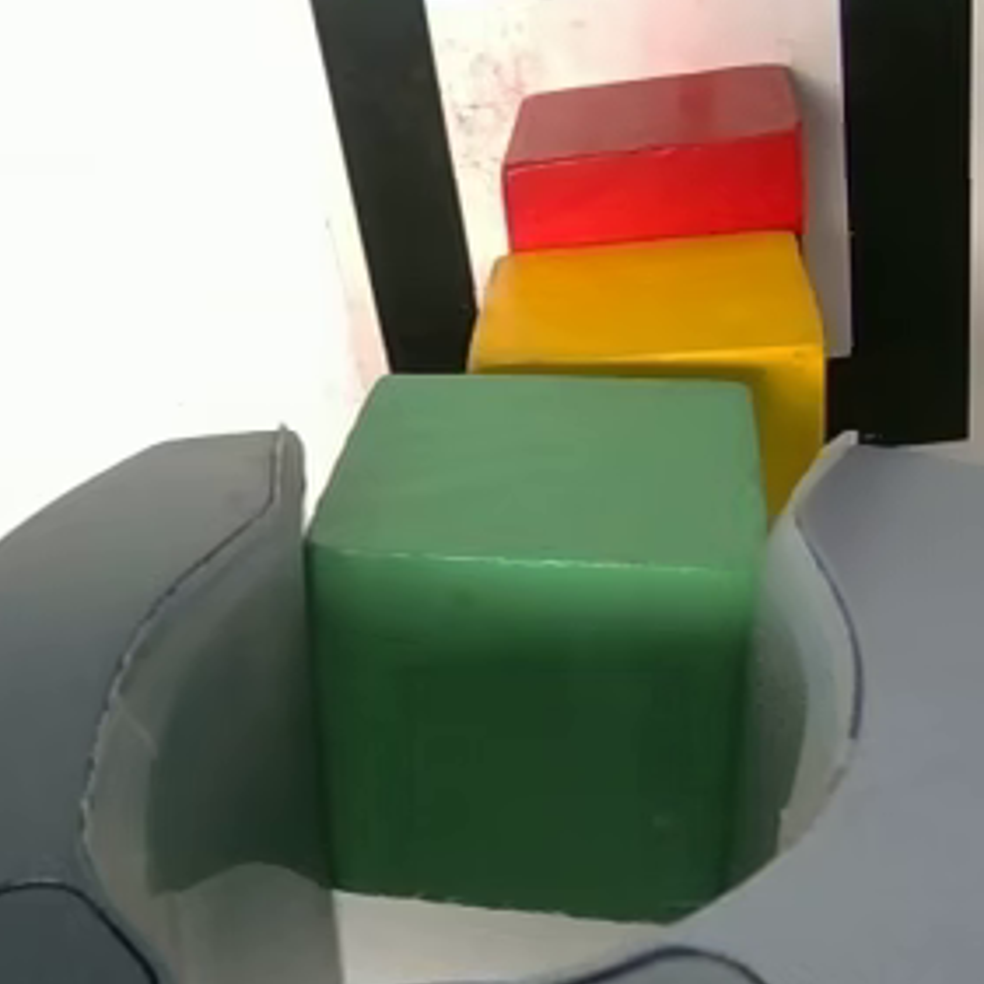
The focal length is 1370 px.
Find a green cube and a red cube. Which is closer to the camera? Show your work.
Green cube: pixel (537, 642), depth ≈ 11.5 cm
Red cube: pixel (656, 155), depth ≈ 18.1 cm
Comparison: 11.5 < 18.1
Closer: green cube
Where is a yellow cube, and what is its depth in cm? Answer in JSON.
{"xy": [663, 330], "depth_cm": 16.1}
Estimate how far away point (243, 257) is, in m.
0.24
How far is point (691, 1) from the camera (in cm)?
20.6
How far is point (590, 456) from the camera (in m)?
0.13
